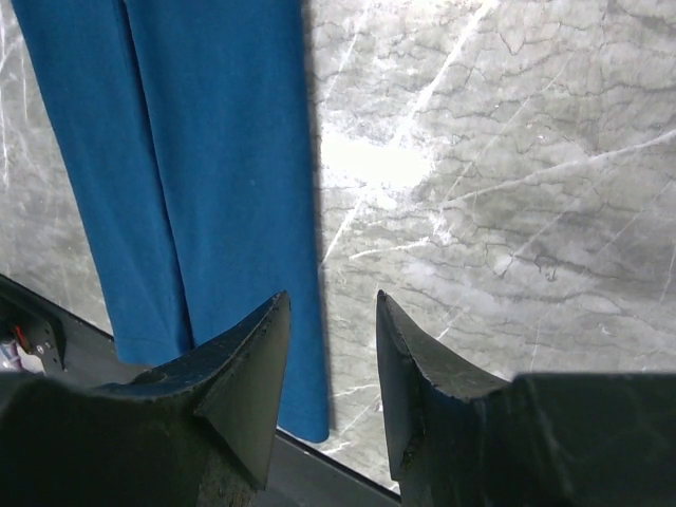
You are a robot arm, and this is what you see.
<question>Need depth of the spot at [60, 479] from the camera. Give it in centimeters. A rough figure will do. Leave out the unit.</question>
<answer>4</answer>
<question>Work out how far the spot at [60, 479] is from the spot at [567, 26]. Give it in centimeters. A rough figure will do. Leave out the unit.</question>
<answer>18</answer>
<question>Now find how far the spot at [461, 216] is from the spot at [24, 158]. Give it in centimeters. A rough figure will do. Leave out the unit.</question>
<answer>35</answer>
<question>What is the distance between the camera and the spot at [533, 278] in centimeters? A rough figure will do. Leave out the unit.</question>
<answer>19</answer>
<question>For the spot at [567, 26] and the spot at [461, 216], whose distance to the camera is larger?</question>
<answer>spot at [461, 216]</answer>
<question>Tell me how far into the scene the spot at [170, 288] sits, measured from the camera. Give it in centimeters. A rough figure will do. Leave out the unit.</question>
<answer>29</answer>
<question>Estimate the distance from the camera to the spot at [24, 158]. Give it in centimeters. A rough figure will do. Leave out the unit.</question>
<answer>33</answer>
